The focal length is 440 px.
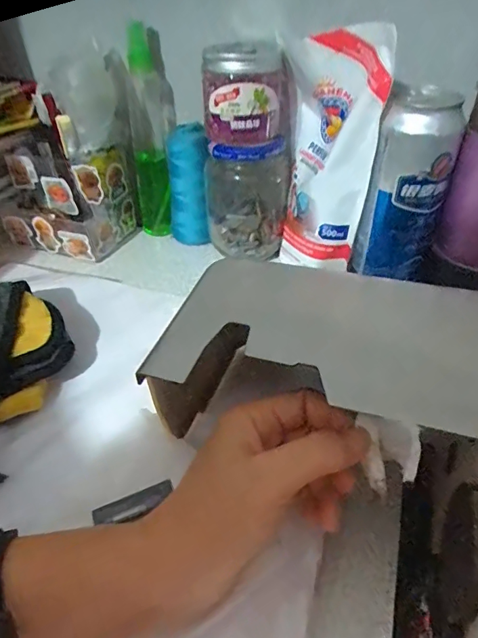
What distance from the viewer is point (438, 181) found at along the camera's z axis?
1.124 feet

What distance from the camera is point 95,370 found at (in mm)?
360

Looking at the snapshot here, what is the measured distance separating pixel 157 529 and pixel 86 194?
1.163 ft

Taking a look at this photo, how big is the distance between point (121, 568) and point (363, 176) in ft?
1.035

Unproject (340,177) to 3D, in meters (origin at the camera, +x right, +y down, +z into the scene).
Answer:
(0.083, -0.116, 0.365)

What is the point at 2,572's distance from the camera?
0.198 m

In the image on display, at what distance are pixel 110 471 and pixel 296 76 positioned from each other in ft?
1.162

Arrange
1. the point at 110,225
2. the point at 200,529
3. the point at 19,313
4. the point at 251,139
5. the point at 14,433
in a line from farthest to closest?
the point at 110,225 > the point at 251,139 > the point at 19,313 > the point at 14,433 > the point at 200,529

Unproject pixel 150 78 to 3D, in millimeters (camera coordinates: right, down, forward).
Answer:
(-90, -246, 454)

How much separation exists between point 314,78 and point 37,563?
0.378m

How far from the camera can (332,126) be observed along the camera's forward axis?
1.230ft

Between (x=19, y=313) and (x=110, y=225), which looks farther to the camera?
(x=110, y=225)

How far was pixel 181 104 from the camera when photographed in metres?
0.477

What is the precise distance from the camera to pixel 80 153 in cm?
44.0

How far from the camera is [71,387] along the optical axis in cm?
34.5

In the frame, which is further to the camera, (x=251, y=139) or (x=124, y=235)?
(x=124, y=235)

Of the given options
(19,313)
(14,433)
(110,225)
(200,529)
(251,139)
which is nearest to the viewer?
(200,529)

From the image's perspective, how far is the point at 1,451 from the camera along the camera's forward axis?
29.6cm

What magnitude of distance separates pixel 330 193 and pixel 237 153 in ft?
0.302

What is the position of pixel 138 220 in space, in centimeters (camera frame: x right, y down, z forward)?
(-11.7, -11.5, 51.7)

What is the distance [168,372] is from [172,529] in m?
0.076

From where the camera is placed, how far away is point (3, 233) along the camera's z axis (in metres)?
0.475
